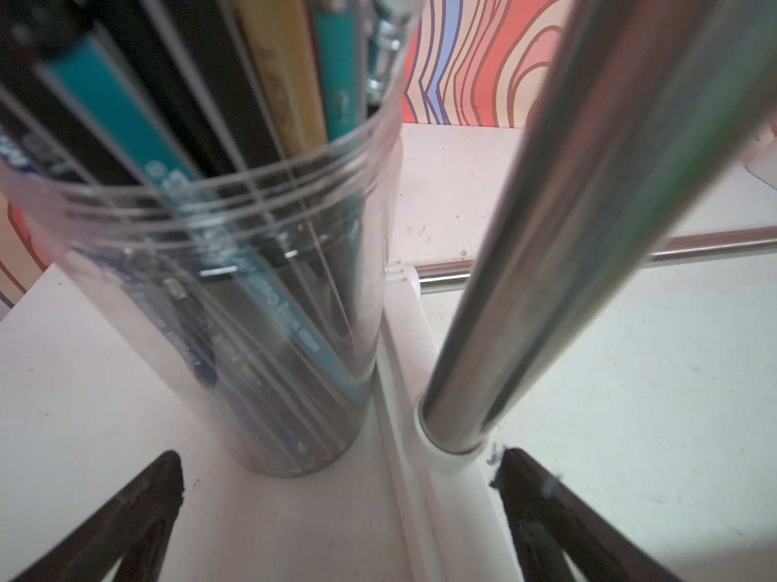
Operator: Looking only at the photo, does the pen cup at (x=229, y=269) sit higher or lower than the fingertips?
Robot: higher
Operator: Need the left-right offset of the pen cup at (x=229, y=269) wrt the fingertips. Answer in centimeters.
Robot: 2.0 cm left
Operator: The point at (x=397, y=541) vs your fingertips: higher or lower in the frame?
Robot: lower
